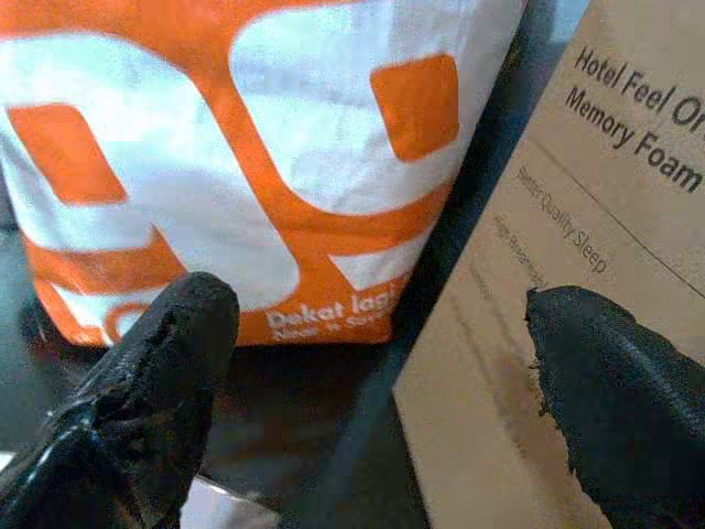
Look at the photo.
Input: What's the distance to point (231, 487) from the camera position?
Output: Point (231, 487) sits about 284 millimetres away.
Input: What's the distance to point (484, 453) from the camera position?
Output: Point (484, 453) sits about 244 millimetres away.
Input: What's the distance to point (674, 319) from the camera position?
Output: Point (674, 319) sits about 147 millimetres away.
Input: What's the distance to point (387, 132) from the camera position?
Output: Point (387, 132) sits about 247 millimetres away.
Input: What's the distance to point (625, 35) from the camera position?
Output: Point (625, 35) sits about 173 millimetres away.
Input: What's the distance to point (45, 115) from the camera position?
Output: Point (45, 115) sits about 235 millimetres away.
